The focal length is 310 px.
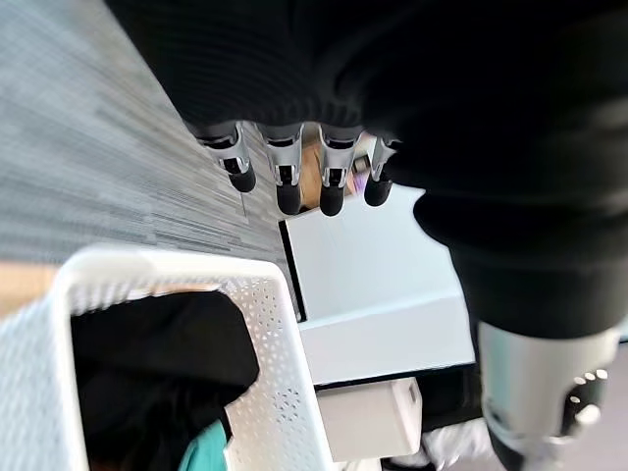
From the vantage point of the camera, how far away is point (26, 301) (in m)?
0.21

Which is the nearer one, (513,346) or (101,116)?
(513,346)

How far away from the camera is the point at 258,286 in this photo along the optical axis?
412 mm

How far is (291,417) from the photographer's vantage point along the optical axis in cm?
37.2

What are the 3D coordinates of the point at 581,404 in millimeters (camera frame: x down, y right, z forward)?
(34, 59, 69)

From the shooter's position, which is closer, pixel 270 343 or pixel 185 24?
pixel 185 24

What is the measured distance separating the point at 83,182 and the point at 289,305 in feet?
2.40

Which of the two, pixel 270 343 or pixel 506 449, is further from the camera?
pixel 270 343

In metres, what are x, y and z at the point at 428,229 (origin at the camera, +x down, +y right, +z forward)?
(-0.006, 0.025, 0.070)

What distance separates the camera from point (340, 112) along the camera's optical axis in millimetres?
80

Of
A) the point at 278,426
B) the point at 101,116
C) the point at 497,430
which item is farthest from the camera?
the point at 101,116

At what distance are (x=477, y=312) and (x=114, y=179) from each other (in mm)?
1019

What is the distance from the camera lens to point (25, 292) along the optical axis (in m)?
0.22

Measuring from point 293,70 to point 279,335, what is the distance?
0.36 metres

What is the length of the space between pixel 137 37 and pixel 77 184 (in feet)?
3.04

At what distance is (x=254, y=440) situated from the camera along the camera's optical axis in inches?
15.31

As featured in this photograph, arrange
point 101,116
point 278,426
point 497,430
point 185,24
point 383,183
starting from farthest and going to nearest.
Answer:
point 101,116 → point 278,426 → point 383,183 → point 497,430 → point 185,24

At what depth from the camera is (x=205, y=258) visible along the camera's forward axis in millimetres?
314

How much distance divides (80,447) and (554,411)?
0.781ft

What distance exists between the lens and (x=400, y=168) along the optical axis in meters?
0.07

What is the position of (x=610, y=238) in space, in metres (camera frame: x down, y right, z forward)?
(-0.003, 0.051, 0.054)

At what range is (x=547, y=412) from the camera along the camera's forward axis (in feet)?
0.24
